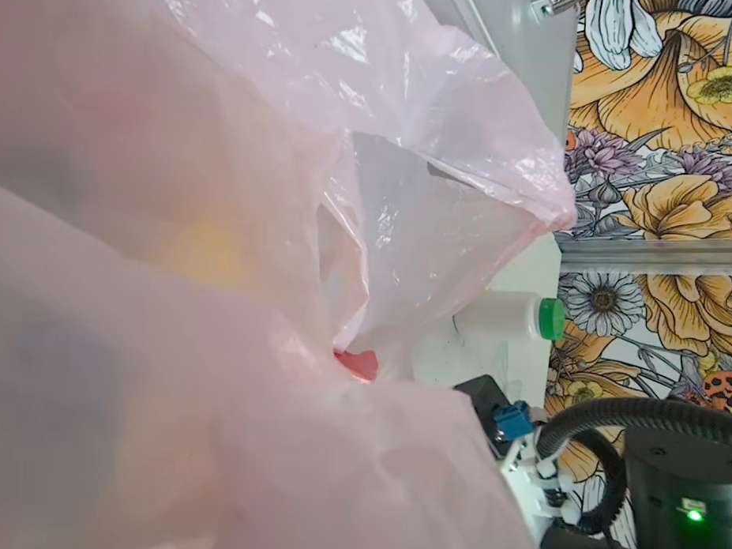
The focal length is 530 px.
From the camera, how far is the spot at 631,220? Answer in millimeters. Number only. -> 917
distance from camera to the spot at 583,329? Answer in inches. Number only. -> 38.2
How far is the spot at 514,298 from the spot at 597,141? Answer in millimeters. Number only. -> 342
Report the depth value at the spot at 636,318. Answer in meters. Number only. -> 0.939
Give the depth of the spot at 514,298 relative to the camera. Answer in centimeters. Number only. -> 57.0
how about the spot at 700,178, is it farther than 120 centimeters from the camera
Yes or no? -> No
